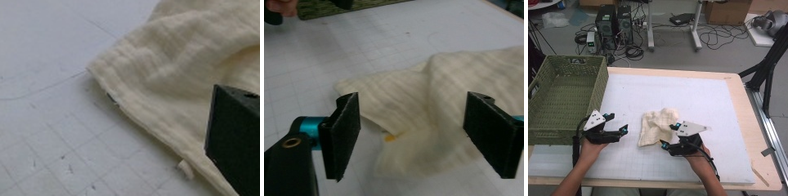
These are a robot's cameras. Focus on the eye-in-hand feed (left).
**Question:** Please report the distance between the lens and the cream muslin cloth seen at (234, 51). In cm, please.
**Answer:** Close to 19.7 cm.

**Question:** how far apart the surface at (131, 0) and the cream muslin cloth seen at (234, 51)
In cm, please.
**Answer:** About 21.0 cm.

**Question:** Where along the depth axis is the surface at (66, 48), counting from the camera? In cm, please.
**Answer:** 26.7 cm, roughly.

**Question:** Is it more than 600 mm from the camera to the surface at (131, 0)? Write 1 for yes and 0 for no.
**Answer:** 0

